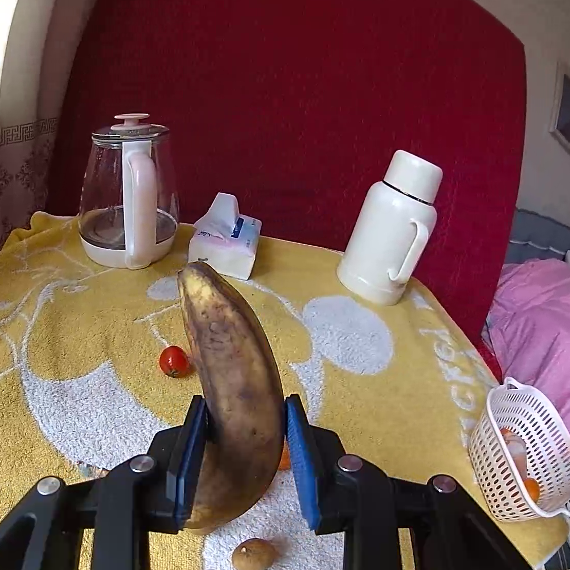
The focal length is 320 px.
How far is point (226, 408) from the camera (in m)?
0.11
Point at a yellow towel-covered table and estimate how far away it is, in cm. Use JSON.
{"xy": [43, 354], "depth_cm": 26.6}
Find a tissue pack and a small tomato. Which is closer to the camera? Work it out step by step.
Tissue pack: at (226, 238), depth ≈ 43.4 cm
Small tomato: at (172, 361), depth ≈ 28.3 cm
Comparison: 28.3 < 43.4
Closer to the camera: small tomato
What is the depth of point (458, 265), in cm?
100.5
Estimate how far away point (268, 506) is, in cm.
21.1
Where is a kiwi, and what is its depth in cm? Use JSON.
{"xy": [253, 555], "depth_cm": 16.2}
